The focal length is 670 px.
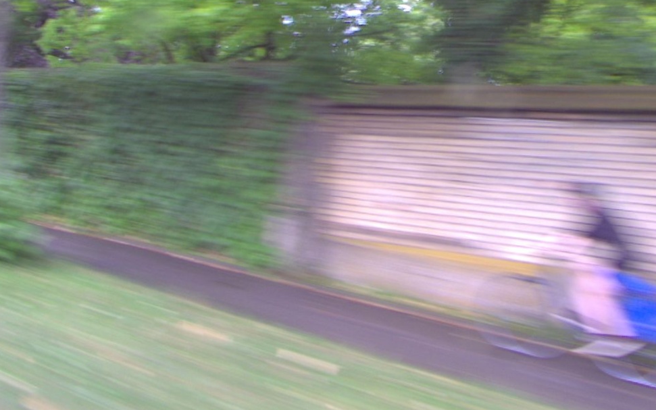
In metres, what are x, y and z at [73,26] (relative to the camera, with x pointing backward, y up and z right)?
(-33.45, 8.60, -12.70)

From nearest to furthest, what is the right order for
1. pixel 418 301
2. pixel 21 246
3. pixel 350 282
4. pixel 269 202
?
pixel 21 246
pixel 418 301
pixel 350 282
pixel 269 202

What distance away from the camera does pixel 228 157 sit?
9.24 metres

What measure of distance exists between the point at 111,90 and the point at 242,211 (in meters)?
3.16

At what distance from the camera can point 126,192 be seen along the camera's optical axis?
10103 mm

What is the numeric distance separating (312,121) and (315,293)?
2099mm

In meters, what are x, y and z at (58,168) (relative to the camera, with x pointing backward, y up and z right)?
(-10.97, 0.58, -4.38)

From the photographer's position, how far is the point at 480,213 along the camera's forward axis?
735 cm

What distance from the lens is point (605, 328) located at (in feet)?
19.0

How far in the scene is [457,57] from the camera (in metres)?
9.26

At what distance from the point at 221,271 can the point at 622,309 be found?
4.85 m

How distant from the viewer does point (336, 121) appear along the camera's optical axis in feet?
27.6

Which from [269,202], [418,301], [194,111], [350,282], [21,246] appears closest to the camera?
[21,246]

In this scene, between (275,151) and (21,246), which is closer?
(21,246)

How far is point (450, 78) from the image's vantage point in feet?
30.5

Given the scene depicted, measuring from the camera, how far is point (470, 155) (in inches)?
292

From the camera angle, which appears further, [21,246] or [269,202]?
[269,202]

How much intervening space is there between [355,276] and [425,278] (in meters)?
0.93

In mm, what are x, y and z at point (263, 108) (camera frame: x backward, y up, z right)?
(-8737, 1221, -837)

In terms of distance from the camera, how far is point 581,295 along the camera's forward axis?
19.0 ft

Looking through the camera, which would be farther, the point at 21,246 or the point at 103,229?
the point at 103,229

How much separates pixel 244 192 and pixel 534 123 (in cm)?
394

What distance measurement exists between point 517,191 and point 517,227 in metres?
0.37
